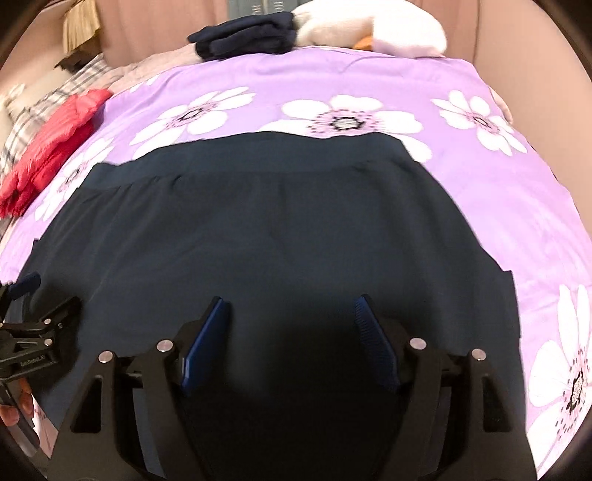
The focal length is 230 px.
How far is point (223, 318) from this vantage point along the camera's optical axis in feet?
0.358

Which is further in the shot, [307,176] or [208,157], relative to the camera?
[208,157]

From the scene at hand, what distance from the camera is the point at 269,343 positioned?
107 mm

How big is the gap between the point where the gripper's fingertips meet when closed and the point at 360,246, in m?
0.053

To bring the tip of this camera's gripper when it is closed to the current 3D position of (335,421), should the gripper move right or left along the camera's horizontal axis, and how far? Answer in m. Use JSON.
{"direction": "right", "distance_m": 0.019}

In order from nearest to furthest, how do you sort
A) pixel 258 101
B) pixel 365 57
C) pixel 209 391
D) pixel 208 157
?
pixel 209 391 < pixel 208 157 < pixel 258 101 < pixel 365 57

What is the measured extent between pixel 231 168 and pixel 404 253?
158 millimetres

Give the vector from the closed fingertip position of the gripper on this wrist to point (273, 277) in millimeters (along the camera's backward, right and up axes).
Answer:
(-3, -13, 16)

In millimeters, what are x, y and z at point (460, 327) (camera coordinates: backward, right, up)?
(-100, 97, -49)

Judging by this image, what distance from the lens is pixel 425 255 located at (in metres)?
0.125

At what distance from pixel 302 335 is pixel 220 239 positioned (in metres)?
0.085

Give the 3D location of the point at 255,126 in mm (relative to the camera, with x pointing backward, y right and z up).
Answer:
(-298, -54, 167)

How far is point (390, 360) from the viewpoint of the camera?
0.066 m

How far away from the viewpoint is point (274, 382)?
0.312 feet

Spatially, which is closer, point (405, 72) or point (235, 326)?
point (235, 326)

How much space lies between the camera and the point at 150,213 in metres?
0.173

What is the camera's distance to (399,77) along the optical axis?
1.347ft

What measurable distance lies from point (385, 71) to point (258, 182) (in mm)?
514

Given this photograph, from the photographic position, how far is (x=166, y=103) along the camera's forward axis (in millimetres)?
444

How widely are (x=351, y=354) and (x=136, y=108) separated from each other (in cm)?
74.4

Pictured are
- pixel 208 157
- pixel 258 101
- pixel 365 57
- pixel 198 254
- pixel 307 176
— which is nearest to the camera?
pixel 198 254

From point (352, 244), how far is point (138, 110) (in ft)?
2.241

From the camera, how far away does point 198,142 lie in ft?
0.745

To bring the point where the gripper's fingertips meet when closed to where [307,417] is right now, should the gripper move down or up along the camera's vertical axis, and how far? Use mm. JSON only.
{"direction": "down", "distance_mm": 46}

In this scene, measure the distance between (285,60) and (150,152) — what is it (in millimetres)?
431

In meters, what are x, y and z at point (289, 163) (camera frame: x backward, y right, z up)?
(-0.190, -0.003, 0.068)
